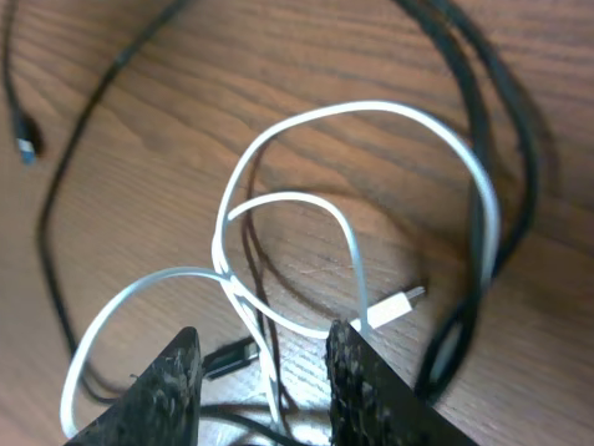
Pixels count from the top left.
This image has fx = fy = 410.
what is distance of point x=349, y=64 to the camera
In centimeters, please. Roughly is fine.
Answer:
The depth is 19 centimeters.
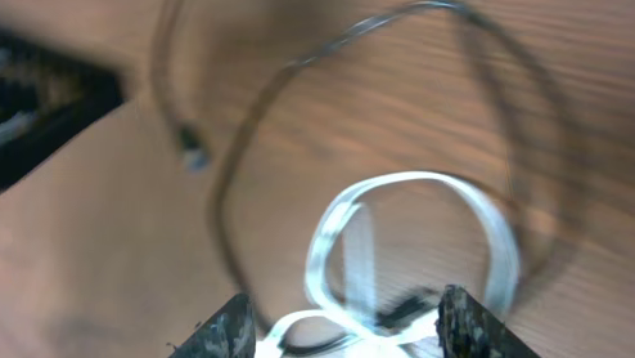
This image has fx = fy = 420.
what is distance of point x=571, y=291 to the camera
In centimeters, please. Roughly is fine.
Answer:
The depth is 20 centimeters.
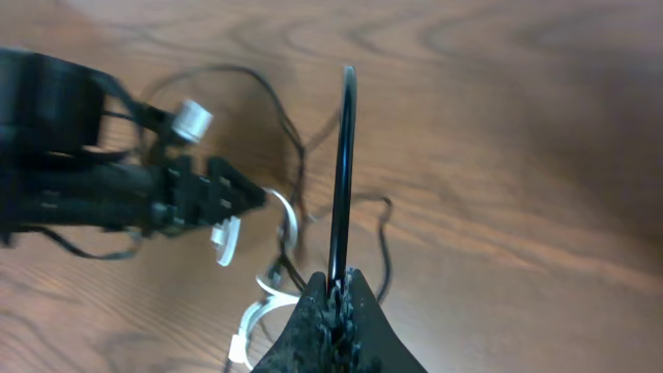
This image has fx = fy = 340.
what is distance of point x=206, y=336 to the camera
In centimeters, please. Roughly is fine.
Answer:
The depth is 38 centimeters.
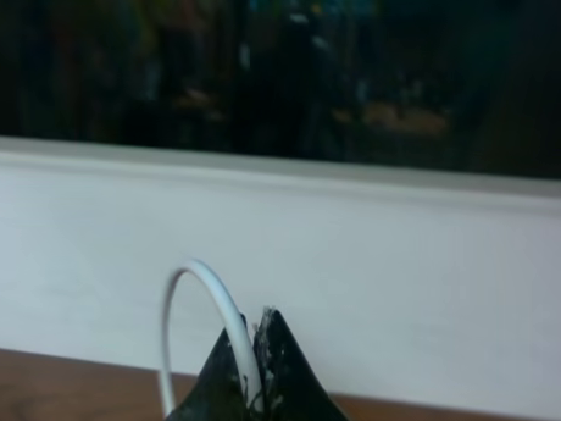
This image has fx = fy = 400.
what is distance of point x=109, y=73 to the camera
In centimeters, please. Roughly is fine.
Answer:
The depth is 57 centimeters.
